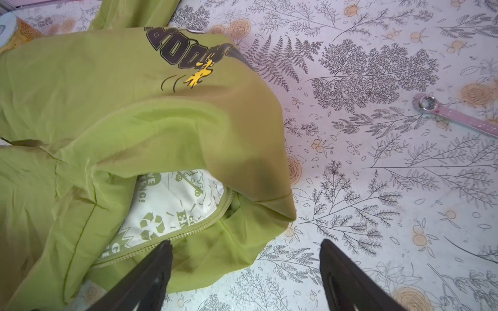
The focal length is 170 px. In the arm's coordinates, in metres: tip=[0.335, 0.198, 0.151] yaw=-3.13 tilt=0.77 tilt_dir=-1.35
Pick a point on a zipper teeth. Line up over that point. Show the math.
Zipper teeth: at (215, 219)
Where the gripper would land: (259, 232)
Gap right in the image ≈ -0.050 m
Gap up in the image ≈ 0.009 m
Image right, in the arm's axes = (cos(yaw), sin(yaw)) = (cos(-3.13), sin(-3.13)) = (-1.000, -0.012)
Image up, in the arm's axes = (-sin(yaw), cos(yaw)) = (0.012, -1.000)
Move = gap right * image right + gap up * image up = -0.050 * (-1.000, -0.012) + 0.009 * (0.012, -1.000) = (0.050, -0.008) m
New position = tip + move = (0.335, 0.198) + (0.050, -0.008) = (0.385, 0.190) m
Length of the move = sqrt(0.050^2 + (-0.008)^2) = 0.051 m
Lined up to begin with (within 0.02 m)? 0.051 >= 0.02, so no
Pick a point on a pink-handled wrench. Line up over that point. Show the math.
Pink-handled wrench: at (426, 103)
Where the gripper would land: (259, 232)
Gap right in the image ≈ 0.206 m
Gap up in the image ≈ 0.135 m
Image right, in the arm's axes = (cos(yaw), sin(yaw)) = (cos(-3.13), sin(-3.13)) = (-1.000, -0.012)
Image up, in the arm's axes = (-sin(yaw), cos(yaw)) = (0.012, -1.000)
Move = gap right * image right + gap up * image up = 0.206 * (-1.000, -0.012) + 0.135 * (0.012, -1.000) = (-0.204, -0.137) m
New position = tip + move = (0.335, 0.198) + (-0.204, -0.137) = (0.131, 0.061) m
Length of the move = sqrt((-0.204)^2 + (-0.137)^2) = 0.246 m
Lined up to begin with (within 0.02 m)? 0.246 >= 0.02, so no
